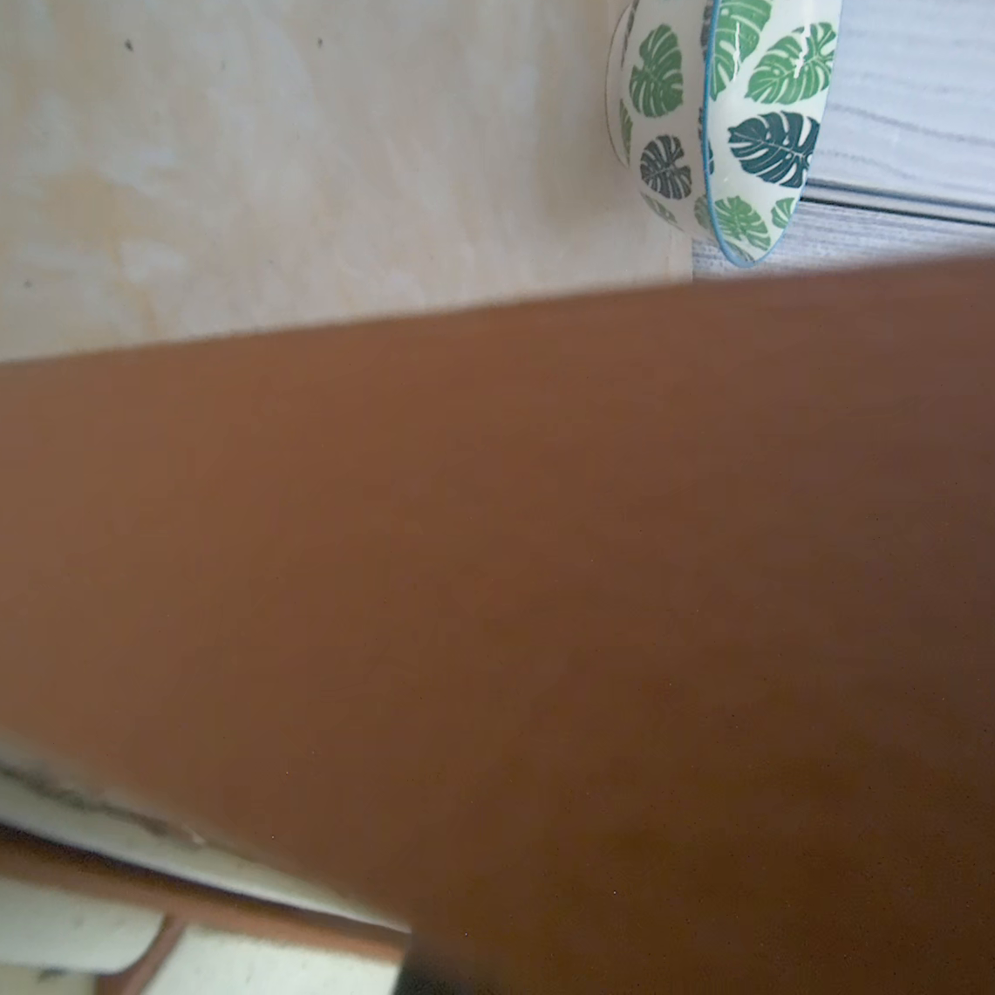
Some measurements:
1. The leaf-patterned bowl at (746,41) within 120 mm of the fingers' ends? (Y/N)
N
